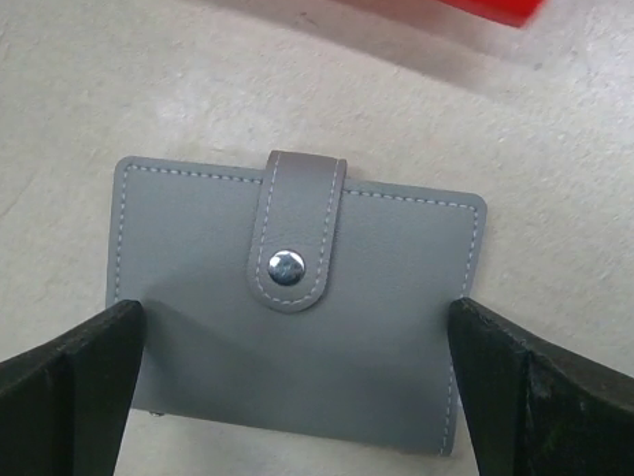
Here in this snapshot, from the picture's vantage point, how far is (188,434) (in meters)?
0.174

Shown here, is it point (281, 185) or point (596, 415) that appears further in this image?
point (281, 185)

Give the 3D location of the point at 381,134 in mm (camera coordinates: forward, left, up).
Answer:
(161, -19, 30)

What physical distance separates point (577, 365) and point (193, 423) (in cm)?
12.3

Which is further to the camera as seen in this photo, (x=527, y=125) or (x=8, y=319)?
(x=8, y=319)

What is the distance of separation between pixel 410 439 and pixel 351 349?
0.034m

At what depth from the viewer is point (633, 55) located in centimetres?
15.2

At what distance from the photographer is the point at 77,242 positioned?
173 mm

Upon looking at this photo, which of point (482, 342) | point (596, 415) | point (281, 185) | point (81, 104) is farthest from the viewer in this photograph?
point (81, 104)

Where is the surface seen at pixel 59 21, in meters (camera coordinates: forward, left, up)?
(0.168, 0.082, 0.069)

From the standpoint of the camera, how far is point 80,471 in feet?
0.340

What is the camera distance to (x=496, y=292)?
0.528 feet

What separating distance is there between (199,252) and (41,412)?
0.229 feet

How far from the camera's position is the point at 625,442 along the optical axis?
7.0 cm

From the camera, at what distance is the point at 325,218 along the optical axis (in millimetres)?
146

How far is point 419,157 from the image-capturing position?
0.160m

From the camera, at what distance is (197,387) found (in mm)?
158

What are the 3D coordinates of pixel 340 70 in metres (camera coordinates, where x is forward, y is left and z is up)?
(0.161, -0.007, 0.049)

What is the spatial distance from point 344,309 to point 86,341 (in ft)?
0.230

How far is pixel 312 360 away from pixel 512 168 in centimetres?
8.0

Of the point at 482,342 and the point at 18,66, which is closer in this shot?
the point at 482,342

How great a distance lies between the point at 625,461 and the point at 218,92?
0.457ft

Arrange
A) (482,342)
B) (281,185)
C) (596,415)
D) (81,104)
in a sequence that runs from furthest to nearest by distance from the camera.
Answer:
(81,104)
(281,185)
(482,342)
(596,415)
